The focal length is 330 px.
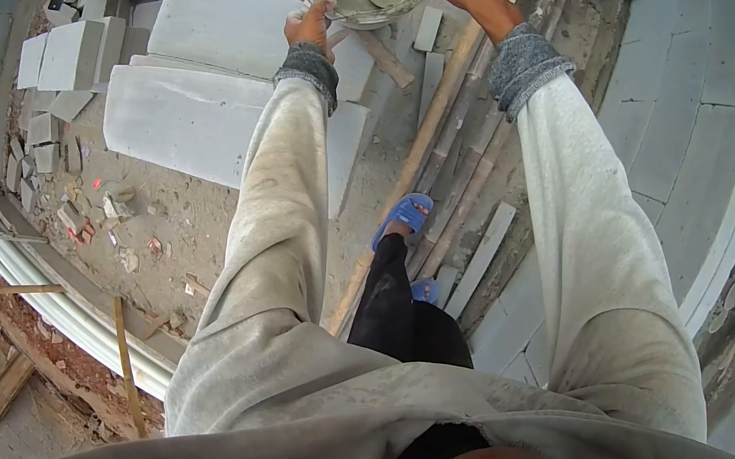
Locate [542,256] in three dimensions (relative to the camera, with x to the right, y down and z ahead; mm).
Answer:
(171, 25, 291)

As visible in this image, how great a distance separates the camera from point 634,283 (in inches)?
7.64

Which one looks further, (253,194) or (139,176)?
(139,176)

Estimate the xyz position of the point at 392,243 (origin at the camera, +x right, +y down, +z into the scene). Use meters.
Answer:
(0.083, 0.045, 1.098)

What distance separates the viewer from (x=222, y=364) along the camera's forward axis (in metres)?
0.205

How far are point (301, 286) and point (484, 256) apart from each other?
123.8cm

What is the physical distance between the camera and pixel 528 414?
0.147 m

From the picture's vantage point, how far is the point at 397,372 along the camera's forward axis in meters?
0.289

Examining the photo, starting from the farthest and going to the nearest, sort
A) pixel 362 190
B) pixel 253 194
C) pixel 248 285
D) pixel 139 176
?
pixel 139 176
pixel 362 190
pixel 253 194
pixel 248 285

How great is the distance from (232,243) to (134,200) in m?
1.783

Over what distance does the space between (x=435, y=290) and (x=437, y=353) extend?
0.686m

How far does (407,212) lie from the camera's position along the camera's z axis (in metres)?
1.213

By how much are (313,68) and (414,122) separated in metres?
1.082

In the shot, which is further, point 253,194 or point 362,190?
point 362,190

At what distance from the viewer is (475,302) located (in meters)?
1.422

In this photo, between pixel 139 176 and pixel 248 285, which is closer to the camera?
pixel 248 285

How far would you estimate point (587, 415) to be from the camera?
124 mm

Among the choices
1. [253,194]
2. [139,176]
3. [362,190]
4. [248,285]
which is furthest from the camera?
[139,176]

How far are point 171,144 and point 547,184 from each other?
63.7 centimetres

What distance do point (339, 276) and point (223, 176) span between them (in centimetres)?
112.7

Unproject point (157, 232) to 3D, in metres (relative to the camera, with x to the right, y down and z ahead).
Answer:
(-1.262, 0.011, 1.718)

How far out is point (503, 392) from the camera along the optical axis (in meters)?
0.265

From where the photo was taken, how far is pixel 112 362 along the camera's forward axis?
159.0 cm
